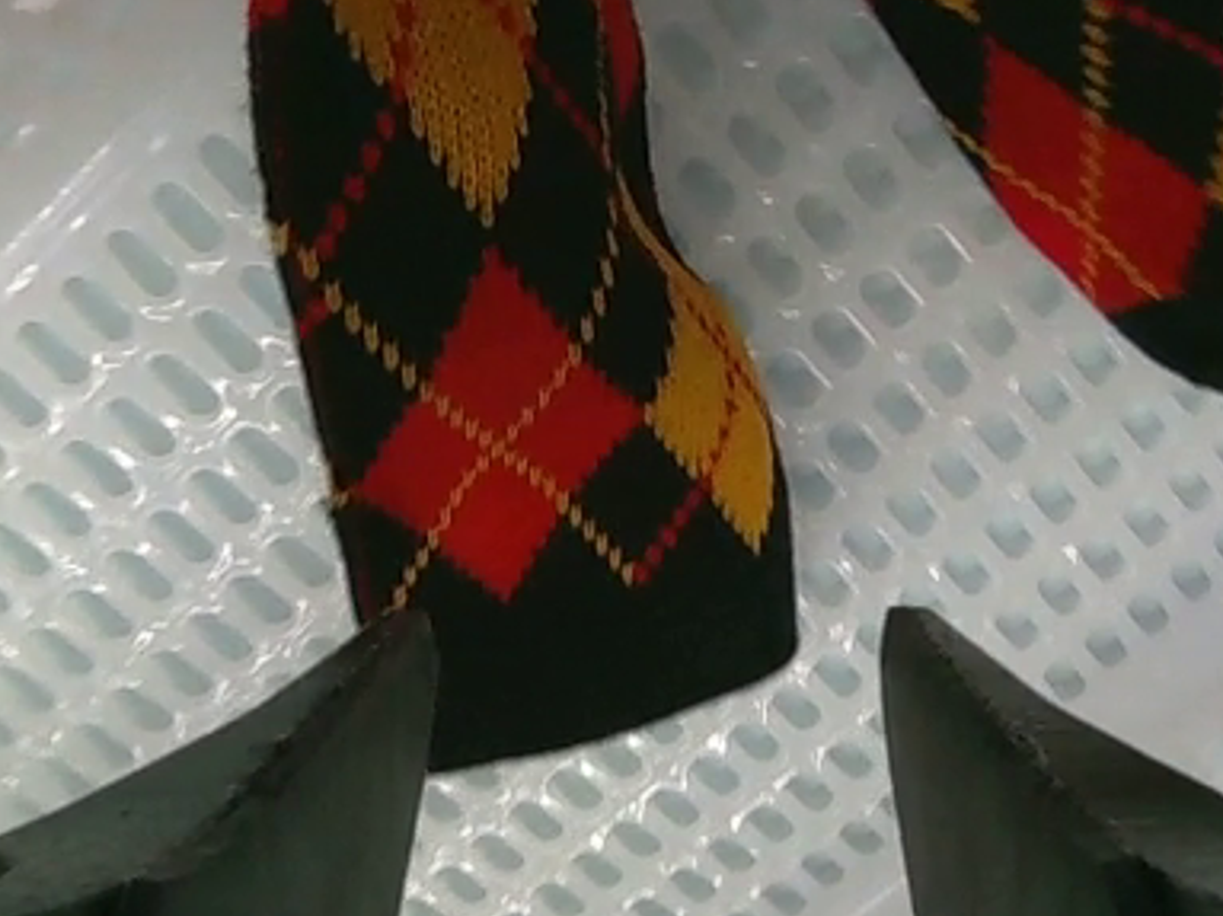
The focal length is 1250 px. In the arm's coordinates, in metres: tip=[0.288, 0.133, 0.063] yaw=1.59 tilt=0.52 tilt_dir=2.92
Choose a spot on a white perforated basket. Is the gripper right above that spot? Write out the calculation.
White perforated basket: pixel (55, 515)
Spot straight below the gripper: (614, 504)
Offset right in the image ≈ -0.082 m
Offset up in the image ≈ -0.002 m
Image right, in the arm's axes = (cos(yaw), sin(yaw)) = (cos(1.59), sin(1.59)) = (-0.019, 1.000)
Image up, in the arm's axes = (-sin(yaw), cos(yaw)) = (-1.000, -0.019)
Move = offset right × image right + offset up × image up = -0.082 × (-0.019, 1.000) + (-0.002) × (-1.000, -0.019) = (0.004, -0.082) m
Target = tip + move = (0.288, 0.133) + (0.004, -0.082) = (0.292, 0.051) m
Length of the move = √(0.004² + (-0.082)²) = 0.082 m
Lined up (within 0.02 m)? 0.082 ≥ 0.02, so no
